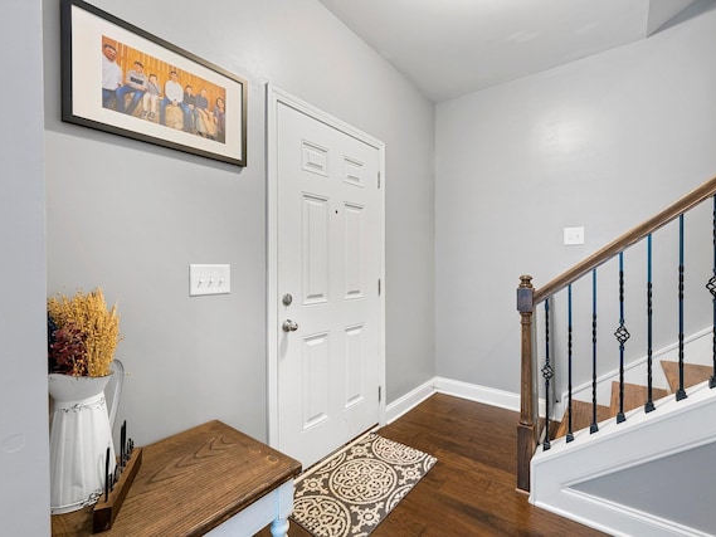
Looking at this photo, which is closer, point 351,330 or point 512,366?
point 351,330

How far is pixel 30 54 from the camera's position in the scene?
54 cm

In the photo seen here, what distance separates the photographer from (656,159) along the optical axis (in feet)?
7.18

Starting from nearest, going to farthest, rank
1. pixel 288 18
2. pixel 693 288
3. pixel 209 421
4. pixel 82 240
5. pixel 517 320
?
1. pixel 82 240
2. pixel 209 421
3. pixel 288 18
4. pixel 693 288
5. pixel 517 320

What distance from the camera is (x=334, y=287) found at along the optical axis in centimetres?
207

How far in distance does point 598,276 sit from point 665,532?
153 cm

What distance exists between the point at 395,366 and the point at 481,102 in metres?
2.30

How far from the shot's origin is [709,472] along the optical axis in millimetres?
1323

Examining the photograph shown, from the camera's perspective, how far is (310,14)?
6.21 ft

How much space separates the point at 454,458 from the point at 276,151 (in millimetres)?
1997

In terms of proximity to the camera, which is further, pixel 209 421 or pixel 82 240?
pixel 209 421

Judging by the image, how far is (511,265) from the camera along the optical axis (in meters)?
2.72

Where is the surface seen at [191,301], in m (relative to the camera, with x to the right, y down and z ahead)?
(-0.68, 0.13, 1.41)

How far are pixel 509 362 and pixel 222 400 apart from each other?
86.1 inches

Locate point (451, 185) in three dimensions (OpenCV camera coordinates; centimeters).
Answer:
(83, -74, 302)

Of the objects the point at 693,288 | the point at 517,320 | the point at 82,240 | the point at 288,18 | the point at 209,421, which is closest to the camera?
the point at 82,240

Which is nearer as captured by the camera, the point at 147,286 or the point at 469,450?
the point at 147,286

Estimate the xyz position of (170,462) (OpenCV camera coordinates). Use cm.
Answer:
(-62, 64, 115)

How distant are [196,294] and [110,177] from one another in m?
0.51

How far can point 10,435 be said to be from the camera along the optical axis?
0.52m

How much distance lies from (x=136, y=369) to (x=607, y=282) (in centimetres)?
281

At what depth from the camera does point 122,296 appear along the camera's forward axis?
1.23 metres

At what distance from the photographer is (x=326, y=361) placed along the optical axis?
2.03 metres
